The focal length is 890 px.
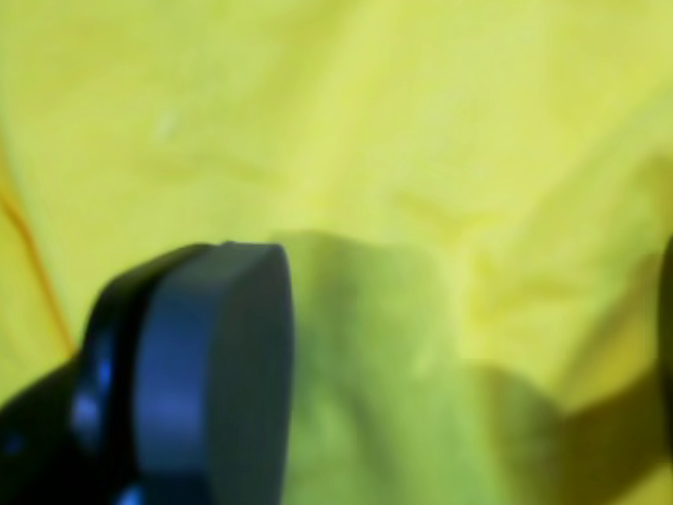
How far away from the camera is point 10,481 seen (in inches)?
3.02

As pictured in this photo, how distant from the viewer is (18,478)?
7.7 centimetres

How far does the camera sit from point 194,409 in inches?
3.24

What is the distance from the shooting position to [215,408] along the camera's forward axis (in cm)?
8.6

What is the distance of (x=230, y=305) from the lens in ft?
0.30

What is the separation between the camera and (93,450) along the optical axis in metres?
0.08

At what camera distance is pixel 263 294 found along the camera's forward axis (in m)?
0.10

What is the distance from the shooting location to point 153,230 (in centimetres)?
16.0
